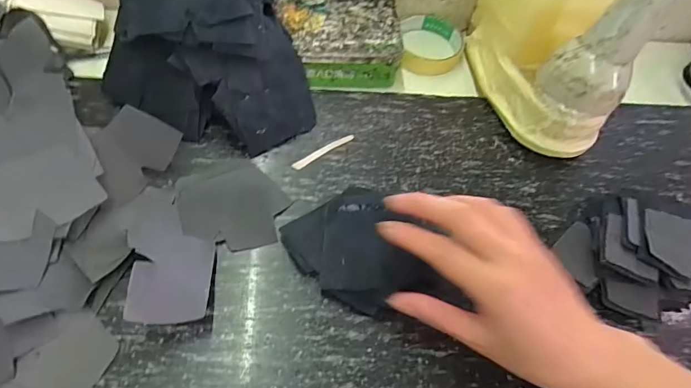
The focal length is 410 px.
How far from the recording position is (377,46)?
1.386ft

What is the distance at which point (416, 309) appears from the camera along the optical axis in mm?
266

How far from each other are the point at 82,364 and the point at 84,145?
0.534ft

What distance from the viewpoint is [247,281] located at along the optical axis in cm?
30.7

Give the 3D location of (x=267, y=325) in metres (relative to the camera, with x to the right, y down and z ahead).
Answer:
(-0.058, 0.096, 0.293)

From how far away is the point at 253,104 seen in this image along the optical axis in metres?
0.359

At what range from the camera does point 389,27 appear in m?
0.439

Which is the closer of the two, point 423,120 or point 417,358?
point 417,358

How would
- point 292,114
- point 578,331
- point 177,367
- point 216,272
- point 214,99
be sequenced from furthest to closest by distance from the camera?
1. point 292,114
2. point 214,99
3. point 216,272
4. point 177,367
5. point 578,331

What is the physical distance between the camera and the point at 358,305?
300mm

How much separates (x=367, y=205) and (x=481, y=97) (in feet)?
0.666

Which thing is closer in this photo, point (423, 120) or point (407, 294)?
point (407, 294)

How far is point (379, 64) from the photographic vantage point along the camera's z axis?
42.5cm

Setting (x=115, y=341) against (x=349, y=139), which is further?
(x=349, y=139)

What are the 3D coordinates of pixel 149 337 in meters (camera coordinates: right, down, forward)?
(-0.139, 0.102, 0.278)

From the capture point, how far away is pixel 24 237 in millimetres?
276

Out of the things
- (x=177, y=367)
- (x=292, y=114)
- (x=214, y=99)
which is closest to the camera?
(x=177, y=367)

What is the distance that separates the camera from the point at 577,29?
37.7 cm

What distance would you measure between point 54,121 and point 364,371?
299mm

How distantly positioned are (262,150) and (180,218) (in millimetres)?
94

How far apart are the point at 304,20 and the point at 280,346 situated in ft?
1.072

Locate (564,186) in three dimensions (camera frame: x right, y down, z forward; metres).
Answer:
(0.199, -0.007, 0.388)

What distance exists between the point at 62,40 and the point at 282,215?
1.011 ft
